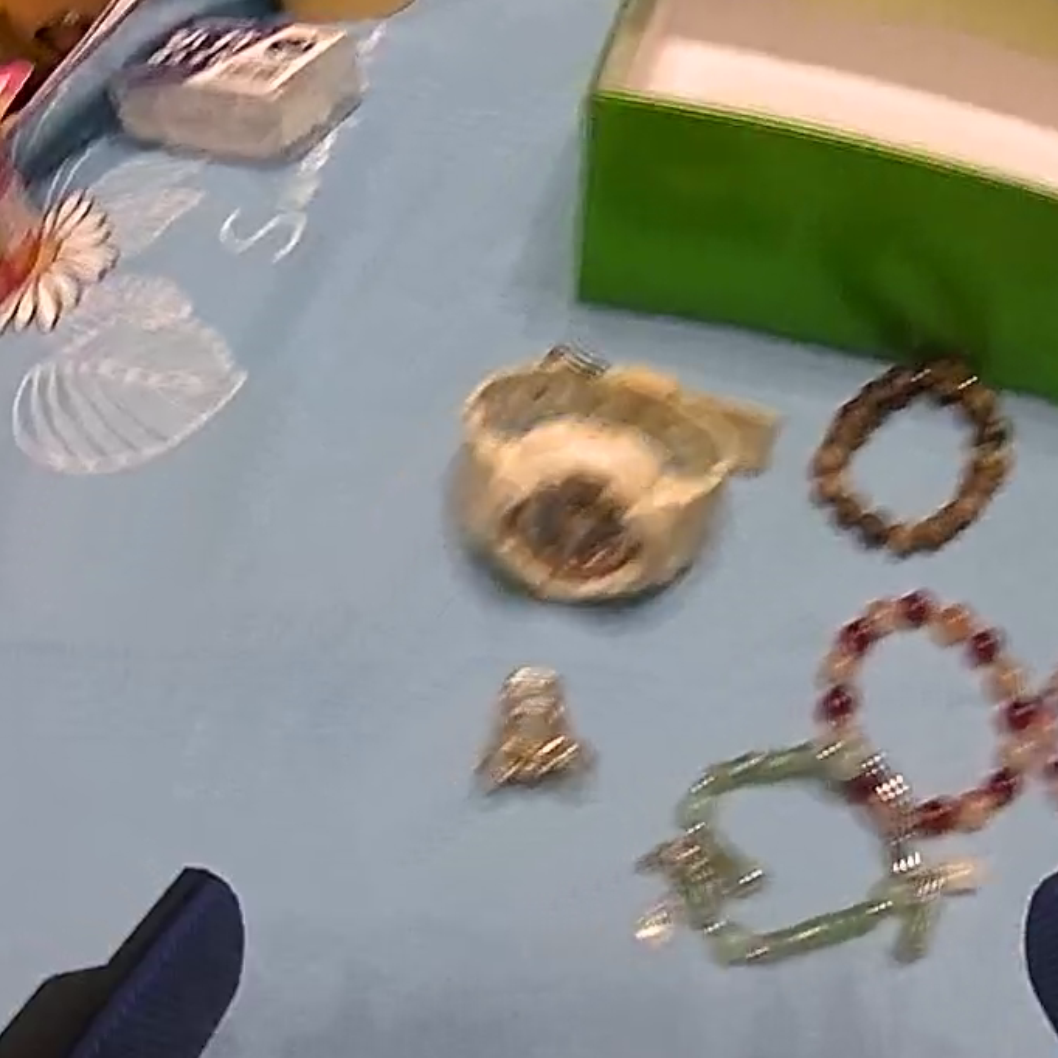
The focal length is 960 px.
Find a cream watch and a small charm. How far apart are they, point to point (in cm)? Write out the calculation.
Cream watch: pixel (584, 495), depth ≈ 19.9 cm
Small charm: pixel (528, 729), depth ≈ 20.1 cm
Difference in the image plane ≈ 5.1 cm
Depth difference = 20.1 − 19.9 = 0.2 cm
Total distance = √(difference in the image plane² + depth difference²) = √(5.1² + 0.2²) = 5.1 cm
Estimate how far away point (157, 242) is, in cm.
28.1
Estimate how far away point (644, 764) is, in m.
0.204
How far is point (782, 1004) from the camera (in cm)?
17.9
